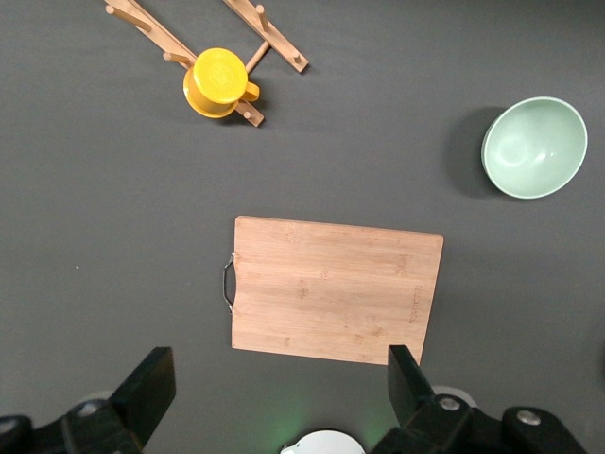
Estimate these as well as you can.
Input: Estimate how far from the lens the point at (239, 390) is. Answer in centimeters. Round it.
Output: 68 centimeters
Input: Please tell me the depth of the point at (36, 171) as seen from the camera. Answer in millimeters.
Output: 594 millimeters
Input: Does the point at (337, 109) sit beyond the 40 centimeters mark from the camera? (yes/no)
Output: yes
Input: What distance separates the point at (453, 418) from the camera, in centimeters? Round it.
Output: 10 centimeters
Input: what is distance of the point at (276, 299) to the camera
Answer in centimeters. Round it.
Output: 62 centimeters
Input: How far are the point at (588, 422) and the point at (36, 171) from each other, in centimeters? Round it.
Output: 105 centimeters
